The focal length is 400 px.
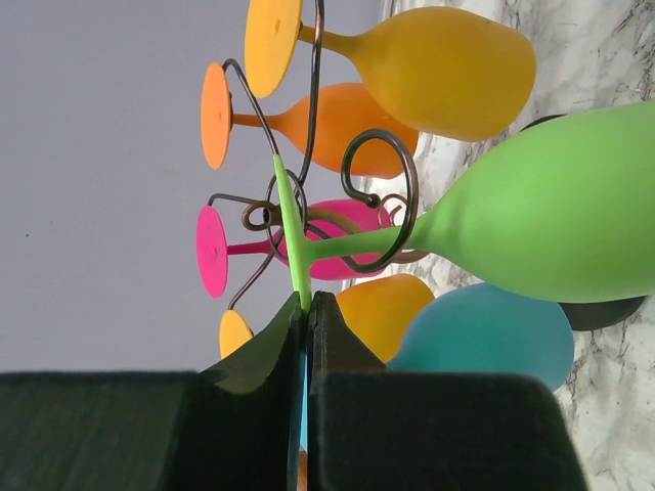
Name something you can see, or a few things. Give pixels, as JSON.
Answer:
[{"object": "blue glass", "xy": [491, 338]}, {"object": "pink glass", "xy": [212, 251]}, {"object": "orange glass", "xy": [338, 118]}, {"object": "wine glass rack", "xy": [412, 194]}]

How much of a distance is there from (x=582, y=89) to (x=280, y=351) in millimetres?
442

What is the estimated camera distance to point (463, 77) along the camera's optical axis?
0.775 feet

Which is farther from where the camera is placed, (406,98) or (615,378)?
(615,378)

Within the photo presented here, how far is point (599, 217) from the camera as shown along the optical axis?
12.9 centimetres

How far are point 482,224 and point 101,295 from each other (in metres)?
0.583

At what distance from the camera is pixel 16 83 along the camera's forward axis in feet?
1.509

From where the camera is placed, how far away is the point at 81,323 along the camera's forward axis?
572 millimetres

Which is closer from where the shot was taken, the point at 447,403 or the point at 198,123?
the point at 447,403

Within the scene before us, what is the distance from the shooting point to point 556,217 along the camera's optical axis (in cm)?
13.4

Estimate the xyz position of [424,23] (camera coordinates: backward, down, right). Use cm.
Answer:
(-23.0, -13.2, 5.4)

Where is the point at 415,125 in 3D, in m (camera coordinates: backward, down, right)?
(-0.265, -0.083, 0.055)

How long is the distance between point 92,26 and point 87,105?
93 mm

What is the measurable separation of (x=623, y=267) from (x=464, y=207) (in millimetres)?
56

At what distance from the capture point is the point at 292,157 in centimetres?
65.9

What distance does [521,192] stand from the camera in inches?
5.47

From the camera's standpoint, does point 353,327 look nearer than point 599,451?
Yes

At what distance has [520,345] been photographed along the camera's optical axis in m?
0.231
